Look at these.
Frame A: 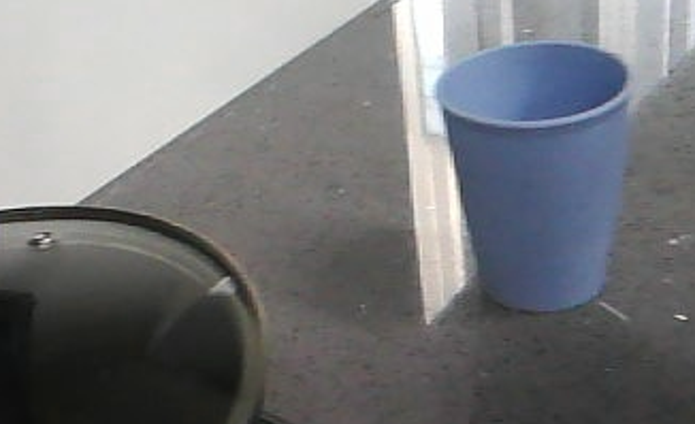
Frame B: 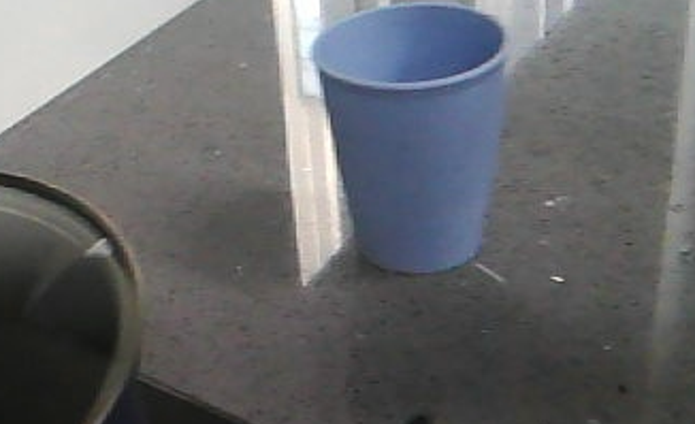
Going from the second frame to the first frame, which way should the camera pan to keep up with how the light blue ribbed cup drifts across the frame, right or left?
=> Right.
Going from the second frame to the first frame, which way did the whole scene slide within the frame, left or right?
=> Right.
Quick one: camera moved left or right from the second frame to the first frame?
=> Left.
